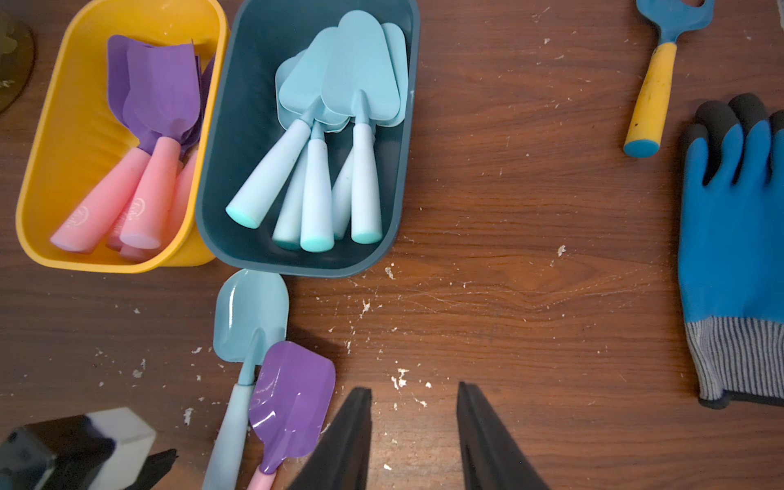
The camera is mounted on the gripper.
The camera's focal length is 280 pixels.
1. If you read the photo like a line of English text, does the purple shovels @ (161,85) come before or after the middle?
Before
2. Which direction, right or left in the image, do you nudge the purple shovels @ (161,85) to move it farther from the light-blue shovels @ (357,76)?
Left
